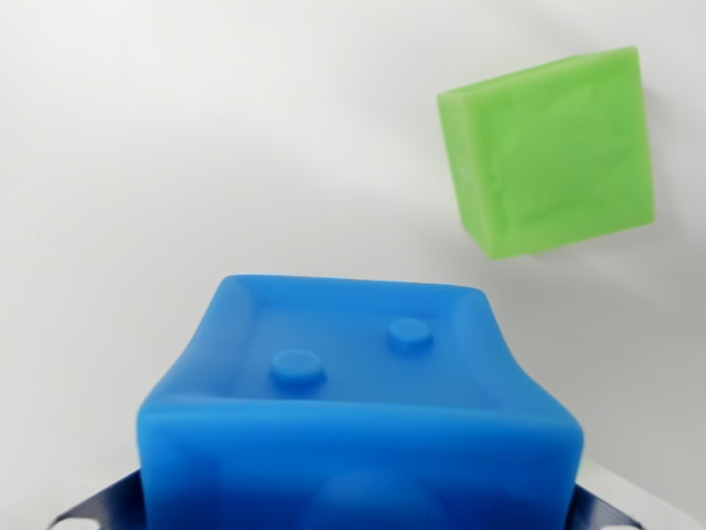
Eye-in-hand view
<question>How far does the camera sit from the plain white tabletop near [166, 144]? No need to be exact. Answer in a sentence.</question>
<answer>From the viewpoint of this photo, the plain white tabletop near [166, 144] is 0.22 m away.</answer>
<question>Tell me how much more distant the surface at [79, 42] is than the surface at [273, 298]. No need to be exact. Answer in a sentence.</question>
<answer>The depth of the surface at [79, 42] minus the depth of the surface at [273, 298] comes out to 0.10 m.</answer>
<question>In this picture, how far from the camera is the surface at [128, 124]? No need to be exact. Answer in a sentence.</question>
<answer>Seen from the camera, the surface at [128, 124] lies at a depth of 0.22 m.</answer>
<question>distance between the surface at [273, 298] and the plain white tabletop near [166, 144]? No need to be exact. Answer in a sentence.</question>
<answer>The actual distance between the surface at [273, 298] and the plain white tabletop near [166, 144] is close to 0.14 m.</answer>
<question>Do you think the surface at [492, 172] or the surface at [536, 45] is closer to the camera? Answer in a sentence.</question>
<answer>When the surface at [492, 172] and the surface at [536, 45] are compared by distance to the camera, the closer is the surface at [492, 172].</answer>
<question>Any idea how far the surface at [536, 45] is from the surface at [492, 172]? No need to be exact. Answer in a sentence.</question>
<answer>The 3D distance between the surface at [536, 45] and the surface at [492, 172] comes to 0.07 m.</answer>
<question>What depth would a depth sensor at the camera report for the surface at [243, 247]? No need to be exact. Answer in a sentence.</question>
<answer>From the lens, the surface at [243, 247] is about 0.23 m away.</answer>
